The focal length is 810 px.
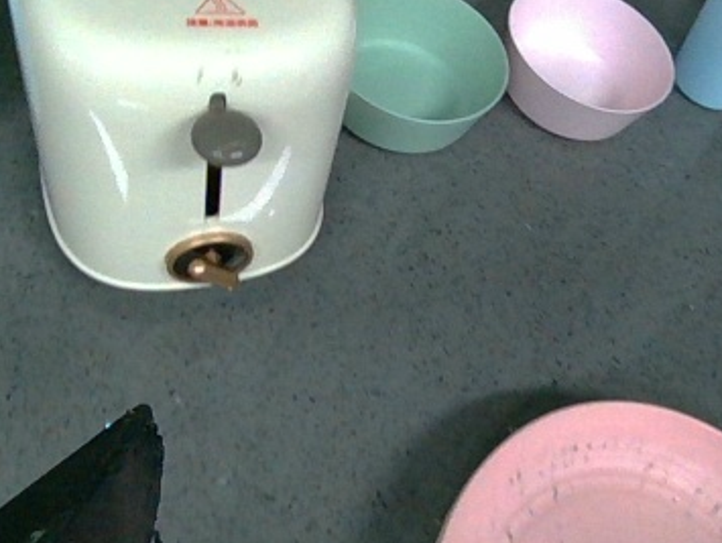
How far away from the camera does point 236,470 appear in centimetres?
37.8

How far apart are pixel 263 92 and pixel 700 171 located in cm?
38.0

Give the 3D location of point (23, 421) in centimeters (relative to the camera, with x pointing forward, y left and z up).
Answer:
(37.1, 14.9, -6.7)

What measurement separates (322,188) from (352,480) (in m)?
0.138

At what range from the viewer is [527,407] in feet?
1.404

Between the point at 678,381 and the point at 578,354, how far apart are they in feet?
0.204

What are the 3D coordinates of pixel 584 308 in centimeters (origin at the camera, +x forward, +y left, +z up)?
(47.3, -13.3, -2.2)

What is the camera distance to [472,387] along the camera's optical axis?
428mm

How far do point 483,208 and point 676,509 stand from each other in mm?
205

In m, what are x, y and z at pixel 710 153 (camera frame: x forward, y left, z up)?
(0.572, -0.254, 0.086)

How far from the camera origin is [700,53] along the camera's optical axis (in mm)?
576

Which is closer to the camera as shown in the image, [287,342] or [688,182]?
[287,342]

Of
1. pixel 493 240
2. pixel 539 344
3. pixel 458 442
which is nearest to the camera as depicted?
pixel 458 442

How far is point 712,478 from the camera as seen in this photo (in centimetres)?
40.8

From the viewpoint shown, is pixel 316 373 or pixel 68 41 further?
pixel 316 373

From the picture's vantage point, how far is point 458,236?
0.482 m

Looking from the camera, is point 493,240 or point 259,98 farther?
point 493,240

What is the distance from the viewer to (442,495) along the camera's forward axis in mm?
391

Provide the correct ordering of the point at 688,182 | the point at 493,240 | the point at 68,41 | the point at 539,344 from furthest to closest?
the point at 688,182 → the point at 493,240 → the point at 539,344 → the point at 68,41

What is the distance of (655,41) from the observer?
0.561m

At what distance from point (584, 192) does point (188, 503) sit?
0.315m

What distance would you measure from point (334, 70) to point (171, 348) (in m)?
0.168

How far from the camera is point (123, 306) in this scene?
1.351 ft
